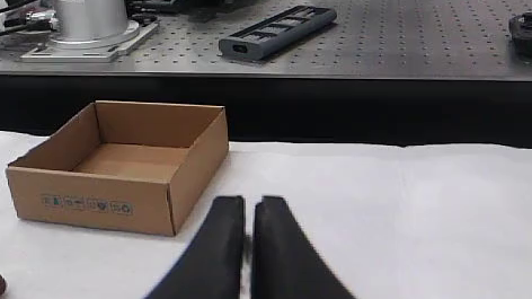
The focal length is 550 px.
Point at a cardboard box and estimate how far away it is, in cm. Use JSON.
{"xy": [129, 165], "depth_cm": 55.7}
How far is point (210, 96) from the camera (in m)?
0.643
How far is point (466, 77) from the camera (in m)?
0.584
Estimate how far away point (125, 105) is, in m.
0.581
